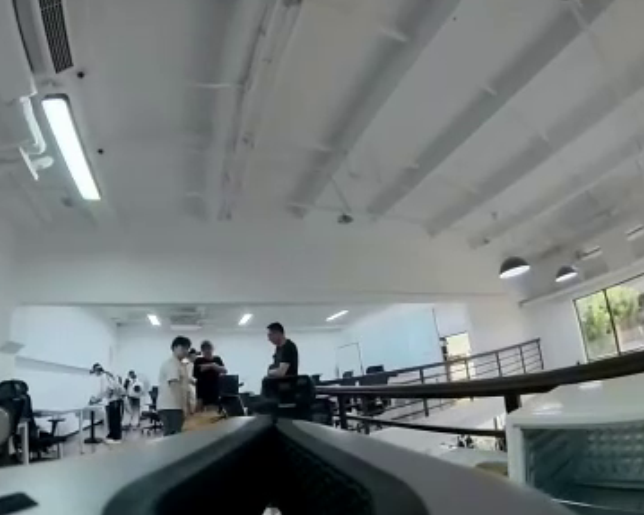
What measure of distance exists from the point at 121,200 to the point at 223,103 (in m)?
1.917

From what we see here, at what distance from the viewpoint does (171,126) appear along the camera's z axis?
225.4 centimetres

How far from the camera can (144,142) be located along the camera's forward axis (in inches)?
90.30

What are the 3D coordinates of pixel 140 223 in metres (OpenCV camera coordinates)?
(-2.497, -0.531, 3.257)

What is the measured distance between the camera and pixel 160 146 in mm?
2412

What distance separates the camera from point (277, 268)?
3.879m

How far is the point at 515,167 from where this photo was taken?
3.868 m

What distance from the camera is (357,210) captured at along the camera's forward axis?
184.15 inches

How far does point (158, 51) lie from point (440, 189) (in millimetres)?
4186

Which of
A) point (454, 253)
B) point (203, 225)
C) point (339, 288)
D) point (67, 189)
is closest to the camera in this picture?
point (67, 189)

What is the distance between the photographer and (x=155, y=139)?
2.313 m

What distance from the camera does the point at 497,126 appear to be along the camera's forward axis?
10.502ft

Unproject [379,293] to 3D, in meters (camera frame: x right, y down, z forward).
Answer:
(0.956, 0.583, 4.459)

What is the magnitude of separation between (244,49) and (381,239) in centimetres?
369.5

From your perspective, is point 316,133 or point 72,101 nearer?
point 72,101

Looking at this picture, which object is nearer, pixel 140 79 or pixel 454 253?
pixel 140 79

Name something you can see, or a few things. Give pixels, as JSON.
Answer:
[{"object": "oven", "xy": [626, 463]}]

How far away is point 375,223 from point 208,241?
112.13 inches
